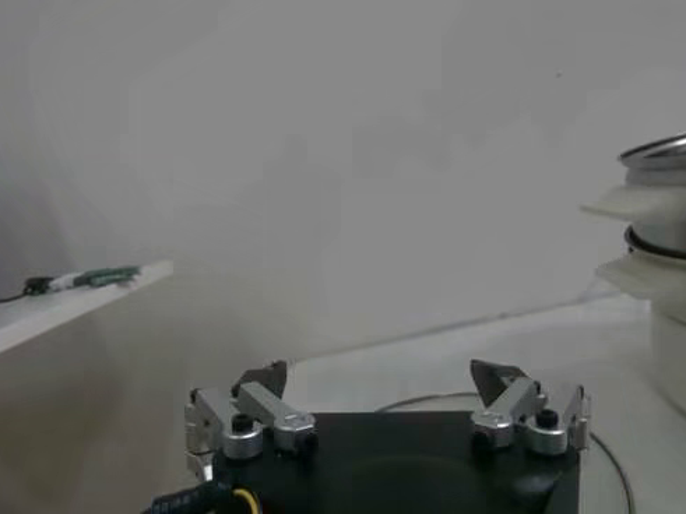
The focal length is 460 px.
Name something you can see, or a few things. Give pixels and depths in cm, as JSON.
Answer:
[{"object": "white table", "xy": [520, 342], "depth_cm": 59.2}]

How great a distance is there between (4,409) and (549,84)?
40.87 inches

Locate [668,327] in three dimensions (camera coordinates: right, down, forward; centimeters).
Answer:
(26.7, 5.8, 36.4)

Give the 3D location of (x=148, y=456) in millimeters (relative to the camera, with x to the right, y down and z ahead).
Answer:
(-341, 349, 807)

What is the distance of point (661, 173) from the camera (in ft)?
1.045

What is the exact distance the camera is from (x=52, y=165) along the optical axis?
720 mm

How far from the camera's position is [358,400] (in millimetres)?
547

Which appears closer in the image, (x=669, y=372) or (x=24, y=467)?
(x=669, y=372)

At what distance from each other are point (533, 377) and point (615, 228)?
0.967ft

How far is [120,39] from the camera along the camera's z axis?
2.201 ft

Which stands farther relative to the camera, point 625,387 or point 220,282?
point 220,282

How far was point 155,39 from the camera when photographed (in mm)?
666

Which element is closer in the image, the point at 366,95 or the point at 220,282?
the point at 366,95

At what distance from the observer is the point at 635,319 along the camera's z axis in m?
0.575

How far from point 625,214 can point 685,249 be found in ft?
0.165

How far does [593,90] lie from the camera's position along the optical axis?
0.613m

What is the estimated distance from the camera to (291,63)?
0.651 metres

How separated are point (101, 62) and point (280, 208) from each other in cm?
33.6
